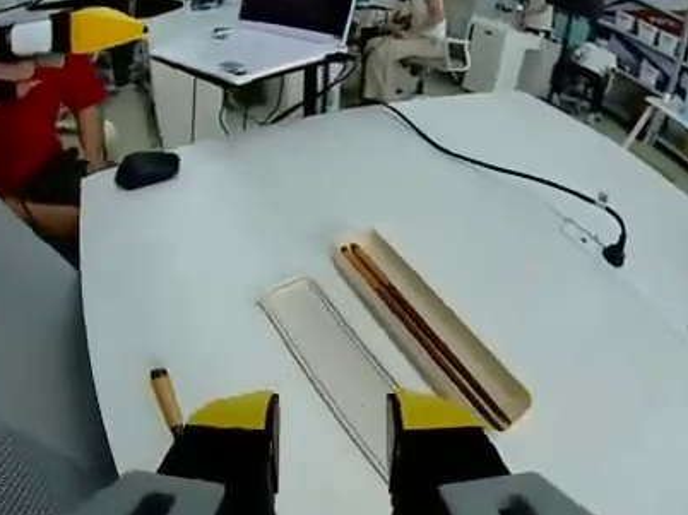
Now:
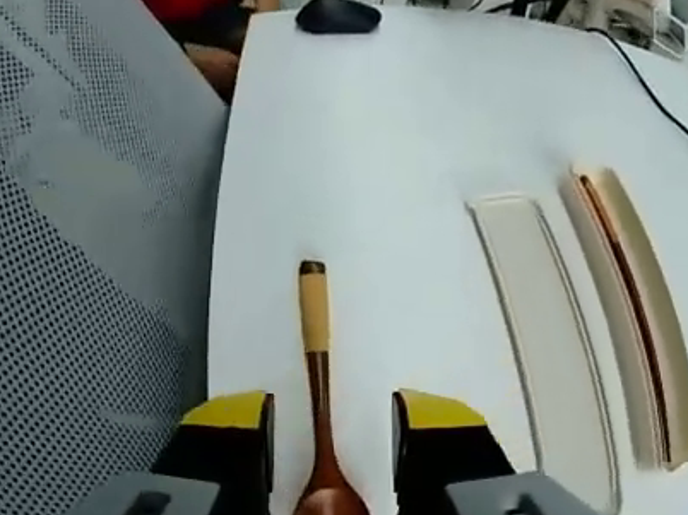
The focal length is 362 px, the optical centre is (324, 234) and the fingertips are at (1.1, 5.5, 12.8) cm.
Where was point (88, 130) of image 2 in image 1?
out of view
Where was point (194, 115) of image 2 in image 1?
[52, 284]
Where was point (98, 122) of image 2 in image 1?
out of view
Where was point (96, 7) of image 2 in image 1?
out of view
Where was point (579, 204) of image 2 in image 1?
[348, 268]
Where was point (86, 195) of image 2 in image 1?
out of view
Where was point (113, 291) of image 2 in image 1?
[14, 434]
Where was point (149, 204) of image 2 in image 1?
[33, 360]
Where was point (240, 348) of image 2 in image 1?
[123, 445]
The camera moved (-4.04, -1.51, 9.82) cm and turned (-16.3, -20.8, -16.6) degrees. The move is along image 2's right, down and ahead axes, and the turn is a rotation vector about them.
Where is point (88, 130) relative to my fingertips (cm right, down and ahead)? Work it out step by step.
In image 1: out of view, so can't triangulate
Estimated depth ≈ 16.2 cm
Right of the camera ≈ -13.0 cm
Down from the camera ≈ -5.7 cm
From the fingertips = (right, down, depth) − fingertips = (-13.0, -5.7, 16.2) − (1.1, 5.5, 12.8) = (-14.1, -11.2, 3.4) cm
Between the fingers? no
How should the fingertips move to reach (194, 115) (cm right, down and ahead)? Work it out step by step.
In image 1: (52, 284)
Lens distortion: too large to triangulate
Estimated depth ≈ 26.6 cm
Right of the camera ≈ -10.5 cm
Down from the camera ≈ -9.5 cm
From the fingertips = (right, down, depth) − fingertips = (-10.5, -9.5, 26.6) − (1.1, 5.5, 12.8) = (-11.6, -15.0, 13.8) cm
Between the fingers? no
